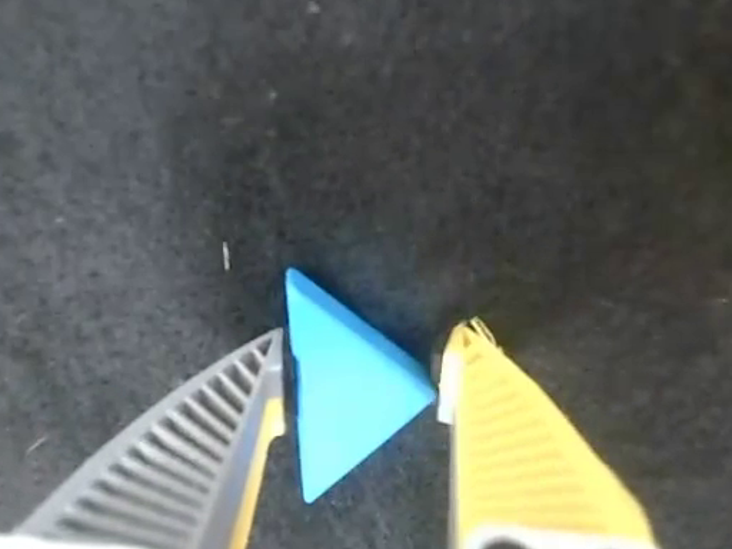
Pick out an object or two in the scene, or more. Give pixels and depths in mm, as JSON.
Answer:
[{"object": "small blue triangle", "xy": [346, 381], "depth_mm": 109}]

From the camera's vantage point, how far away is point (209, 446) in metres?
0.092

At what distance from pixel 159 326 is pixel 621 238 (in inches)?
3.03

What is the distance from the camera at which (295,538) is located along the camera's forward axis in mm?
136

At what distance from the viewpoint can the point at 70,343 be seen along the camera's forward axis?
0.108m

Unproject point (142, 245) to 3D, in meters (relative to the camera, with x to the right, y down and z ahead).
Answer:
(-0.035, -0.005, 0.101)

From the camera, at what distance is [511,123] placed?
9.7cm

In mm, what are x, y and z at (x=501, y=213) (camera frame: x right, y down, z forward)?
(21, -10, 104)

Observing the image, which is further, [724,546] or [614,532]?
[724,546]

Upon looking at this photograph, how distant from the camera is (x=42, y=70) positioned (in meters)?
0.087

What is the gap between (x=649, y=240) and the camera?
108mm

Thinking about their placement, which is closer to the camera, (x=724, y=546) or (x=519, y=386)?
(x=519, y=386)

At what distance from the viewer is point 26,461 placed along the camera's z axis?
0.119m

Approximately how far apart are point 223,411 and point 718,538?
0.113m

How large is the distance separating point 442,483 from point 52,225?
3.42 inches

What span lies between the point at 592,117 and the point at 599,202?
0.046 feet

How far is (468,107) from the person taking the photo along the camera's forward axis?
95 millimetres
